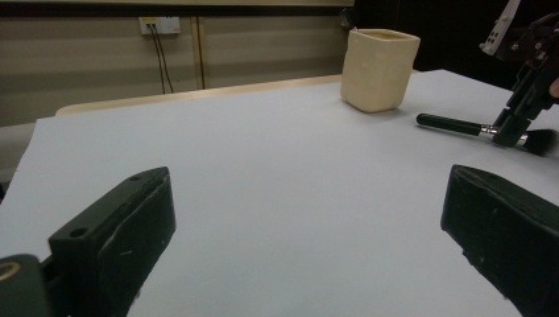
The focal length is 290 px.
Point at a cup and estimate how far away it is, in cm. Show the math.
Position in the image: (380, 70)
Edges: (343, 64), (409, 76)
Size in the image = sqrt((409 - 343)^2 + (76 - 64)^2) = 67 px
Physical size: about 9.9 cm
Distance from the camera = focal length * physical size / size in the image = 290 * 9.9 / 67 = 42.9 cm
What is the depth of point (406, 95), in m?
0.521
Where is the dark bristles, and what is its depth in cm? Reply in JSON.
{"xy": [542, 141], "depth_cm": 33.9}
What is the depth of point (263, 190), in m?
0.274
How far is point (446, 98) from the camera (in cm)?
51.7
